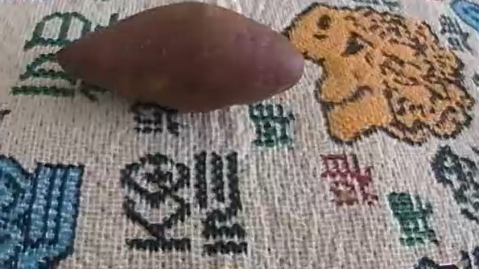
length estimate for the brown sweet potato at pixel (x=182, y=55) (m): 0.089
